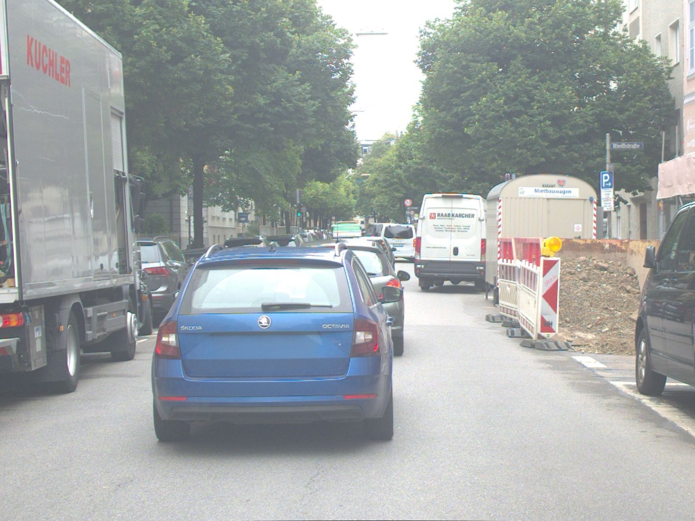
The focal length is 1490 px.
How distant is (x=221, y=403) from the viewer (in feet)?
32.5

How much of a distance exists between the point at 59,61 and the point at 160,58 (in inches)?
654

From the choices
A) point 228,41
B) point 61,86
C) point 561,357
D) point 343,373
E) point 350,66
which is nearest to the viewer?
point 343,373

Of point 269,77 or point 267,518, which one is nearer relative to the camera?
point 267,518

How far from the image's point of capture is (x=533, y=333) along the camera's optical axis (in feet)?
74.0

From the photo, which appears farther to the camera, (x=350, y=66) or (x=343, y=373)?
(x=350, y=66)

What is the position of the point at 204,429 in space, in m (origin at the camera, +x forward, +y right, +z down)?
(10.29, -0.98, 1.16)

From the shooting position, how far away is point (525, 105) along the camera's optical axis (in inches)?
1754

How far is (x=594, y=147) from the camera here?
45089 millimetres

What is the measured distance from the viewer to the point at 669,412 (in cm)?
1326

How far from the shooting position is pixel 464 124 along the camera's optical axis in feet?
152

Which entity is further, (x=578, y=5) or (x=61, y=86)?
(x=578, y=5)

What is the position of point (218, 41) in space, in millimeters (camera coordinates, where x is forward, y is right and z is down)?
(29502, -2557, -4320)

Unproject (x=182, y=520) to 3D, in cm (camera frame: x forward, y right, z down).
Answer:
(802, -89, 139)

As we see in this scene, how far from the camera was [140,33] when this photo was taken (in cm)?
2938

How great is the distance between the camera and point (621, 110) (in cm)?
4564

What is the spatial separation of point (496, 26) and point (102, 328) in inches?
1238

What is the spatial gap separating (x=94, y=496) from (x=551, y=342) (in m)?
12.3

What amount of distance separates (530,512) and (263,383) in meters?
2.40

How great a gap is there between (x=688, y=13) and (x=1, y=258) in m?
38.5

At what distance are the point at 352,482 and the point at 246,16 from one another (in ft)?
73.5

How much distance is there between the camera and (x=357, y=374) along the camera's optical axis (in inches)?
395

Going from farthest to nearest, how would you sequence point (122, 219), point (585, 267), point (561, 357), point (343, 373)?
point (585, 267), point (561, 357), point (122, 219), point (343, 373)
